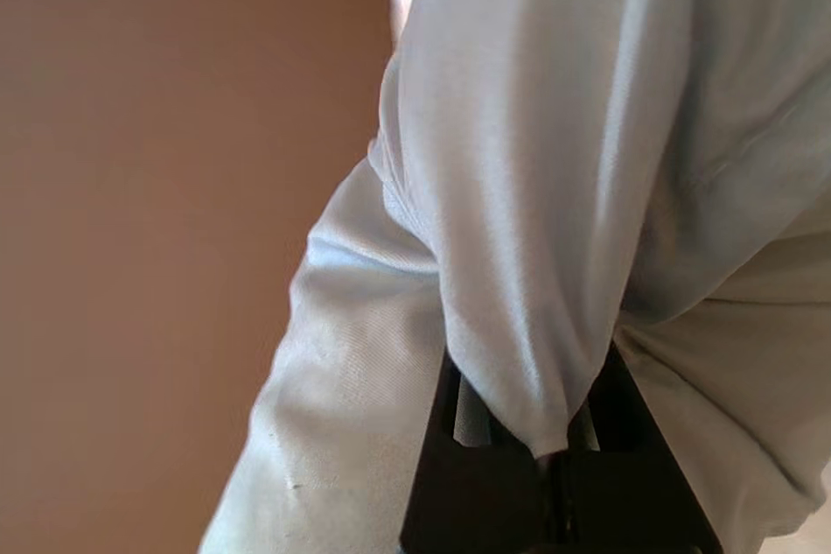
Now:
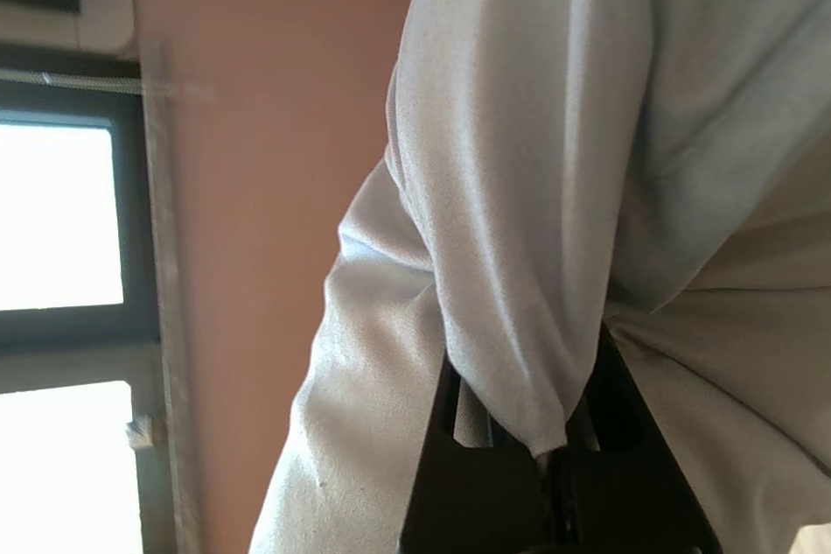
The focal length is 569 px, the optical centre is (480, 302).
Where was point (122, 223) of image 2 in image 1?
out of view
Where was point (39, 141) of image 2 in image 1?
out of view
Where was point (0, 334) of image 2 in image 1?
out of view
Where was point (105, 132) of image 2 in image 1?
out of view
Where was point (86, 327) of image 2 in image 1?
out of view
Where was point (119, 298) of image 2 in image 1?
out of view
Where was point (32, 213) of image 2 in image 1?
out of view
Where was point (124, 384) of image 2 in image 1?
out of view
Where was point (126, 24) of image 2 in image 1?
out of view
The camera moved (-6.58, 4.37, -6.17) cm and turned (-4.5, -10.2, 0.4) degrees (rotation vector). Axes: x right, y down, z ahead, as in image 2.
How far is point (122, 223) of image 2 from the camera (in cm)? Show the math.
Same point in image 1: out of view, so can't triangulate
Depth: about 115.6 cm
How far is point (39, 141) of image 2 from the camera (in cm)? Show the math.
Same point in image 1: out of view, so can't triangulate
Depth: about 109.6 cm
